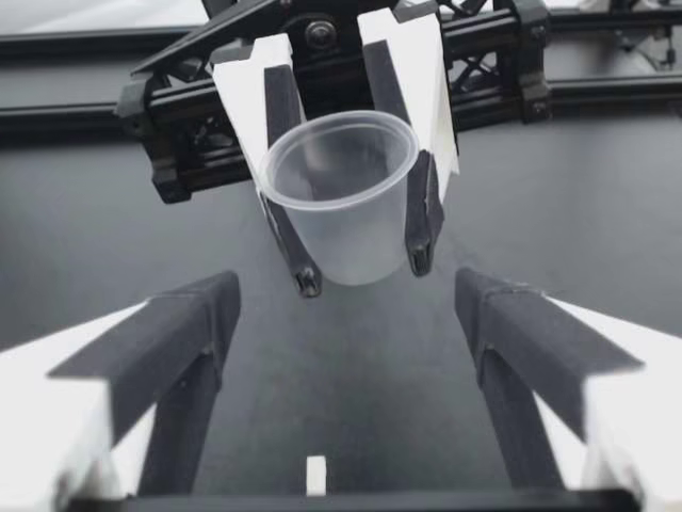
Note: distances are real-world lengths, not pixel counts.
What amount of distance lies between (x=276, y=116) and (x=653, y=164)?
372 mm

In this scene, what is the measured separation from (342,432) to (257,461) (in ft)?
0.139

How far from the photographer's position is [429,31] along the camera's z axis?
21.6 centimetres

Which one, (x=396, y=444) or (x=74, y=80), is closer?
(x=396, y=444)

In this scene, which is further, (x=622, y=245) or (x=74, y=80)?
(x=74, y=80)

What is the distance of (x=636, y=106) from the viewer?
22.10 inches

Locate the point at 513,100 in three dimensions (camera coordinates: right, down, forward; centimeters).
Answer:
(5.5, -5.6, 24.9)

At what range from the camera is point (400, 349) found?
0.367 m

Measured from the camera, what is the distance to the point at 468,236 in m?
0.436

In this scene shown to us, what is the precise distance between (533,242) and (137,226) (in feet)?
0.857

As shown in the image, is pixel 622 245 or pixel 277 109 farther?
pixel 622 245

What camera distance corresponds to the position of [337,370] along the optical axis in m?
0.357

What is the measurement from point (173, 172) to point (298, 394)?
0.473 feet

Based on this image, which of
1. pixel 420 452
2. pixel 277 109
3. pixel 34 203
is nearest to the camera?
pixel 277 109

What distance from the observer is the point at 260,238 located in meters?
0.444

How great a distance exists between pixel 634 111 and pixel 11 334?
482mm

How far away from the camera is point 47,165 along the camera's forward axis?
52.8cm

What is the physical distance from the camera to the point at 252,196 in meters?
0.481

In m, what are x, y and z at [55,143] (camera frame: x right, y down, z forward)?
(-0.250, -0.089, 0.555)

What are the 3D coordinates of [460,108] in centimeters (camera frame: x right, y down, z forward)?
(3.6, -5.3, 24.9)

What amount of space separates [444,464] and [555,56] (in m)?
0.463

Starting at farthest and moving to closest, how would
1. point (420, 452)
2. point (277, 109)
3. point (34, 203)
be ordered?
point (34, 203) > point (420, 452) > point (277, 109)

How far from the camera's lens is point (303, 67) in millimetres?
243
